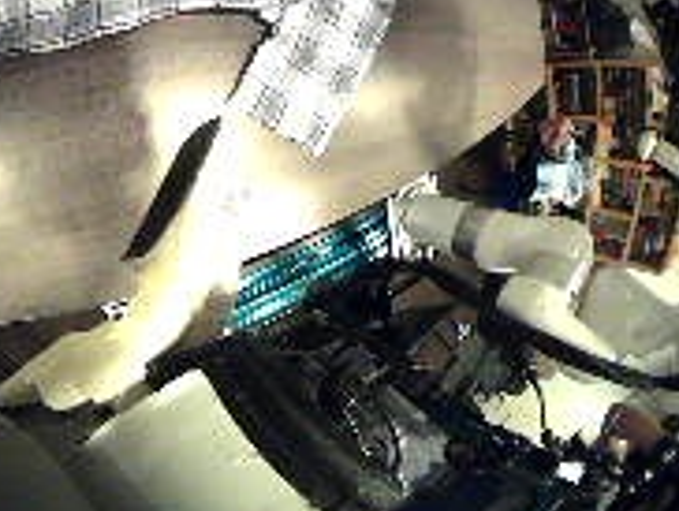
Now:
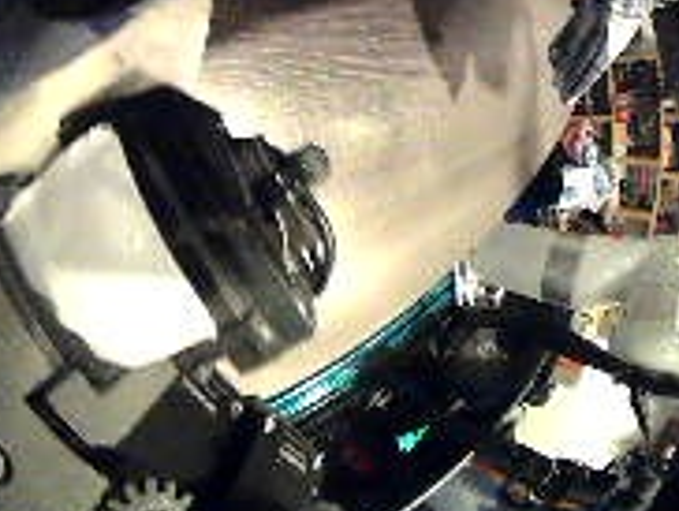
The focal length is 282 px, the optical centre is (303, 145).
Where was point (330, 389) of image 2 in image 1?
[281, 306]
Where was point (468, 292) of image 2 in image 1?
[404, 247]
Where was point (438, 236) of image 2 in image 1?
[344, 190]
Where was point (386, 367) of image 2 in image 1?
[333, 298]
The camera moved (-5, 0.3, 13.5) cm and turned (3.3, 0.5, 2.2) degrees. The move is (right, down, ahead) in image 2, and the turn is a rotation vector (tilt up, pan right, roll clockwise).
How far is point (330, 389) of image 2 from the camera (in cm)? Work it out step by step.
Match in image 1: (281, 306)
Lens distortion: too large to triangulate
Estimated depth ≈ 26.1 cm
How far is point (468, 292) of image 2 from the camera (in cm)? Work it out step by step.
Match in image 1: (404, 247)
Lens distortion: too large to triangulate
Estimated depth ≈ 35.1 cm
